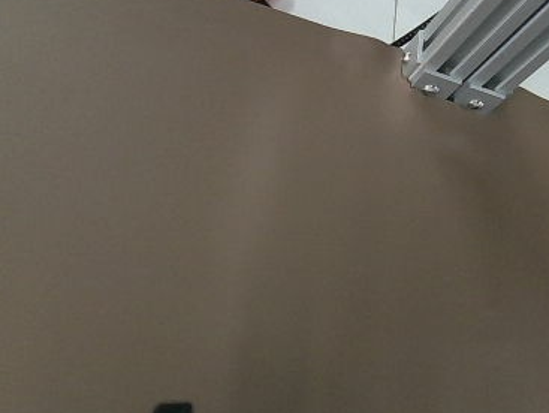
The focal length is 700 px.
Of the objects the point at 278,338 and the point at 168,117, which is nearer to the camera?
the point at 278,338

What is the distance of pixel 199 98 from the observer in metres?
0.39

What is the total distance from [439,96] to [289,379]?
0.21 meters

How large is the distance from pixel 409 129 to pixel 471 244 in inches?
3.17

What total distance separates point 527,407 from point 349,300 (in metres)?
0.12

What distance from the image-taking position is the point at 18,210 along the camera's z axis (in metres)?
0.34

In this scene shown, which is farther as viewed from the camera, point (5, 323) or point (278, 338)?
point (278, 338)

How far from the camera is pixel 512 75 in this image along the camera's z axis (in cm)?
41.9

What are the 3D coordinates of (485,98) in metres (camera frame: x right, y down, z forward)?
(0.135, -0.070, 0.434)

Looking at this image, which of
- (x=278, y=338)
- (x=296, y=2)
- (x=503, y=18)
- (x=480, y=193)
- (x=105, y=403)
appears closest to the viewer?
(x=105, y=403)

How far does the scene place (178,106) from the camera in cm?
38.3

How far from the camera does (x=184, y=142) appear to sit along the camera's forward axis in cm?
37.6

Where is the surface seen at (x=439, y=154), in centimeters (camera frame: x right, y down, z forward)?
(10.3, -3.2, 42.7)

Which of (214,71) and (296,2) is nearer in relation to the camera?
(214,71)

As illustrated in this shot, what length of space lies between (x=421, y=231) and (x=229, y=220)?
0.373 ft

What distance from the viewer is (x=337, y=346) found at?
0.36 m

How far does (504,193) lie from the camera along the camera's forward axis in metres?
0.43

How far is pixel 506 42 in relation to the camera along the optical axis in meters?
0.39

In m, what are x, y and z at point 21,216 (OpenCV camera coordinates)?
(-0.116, 0.004, 0.336)

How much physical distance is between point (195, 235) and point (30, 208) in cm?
7.7

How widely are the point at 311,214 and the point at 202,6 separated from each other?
0.461 ft

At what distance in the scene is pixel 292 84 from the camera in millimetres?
411

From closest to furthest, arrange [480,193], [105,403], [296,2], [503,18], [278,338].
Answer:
[105,403]
[278,338]
[503,18]
[480,193]
[296,2]
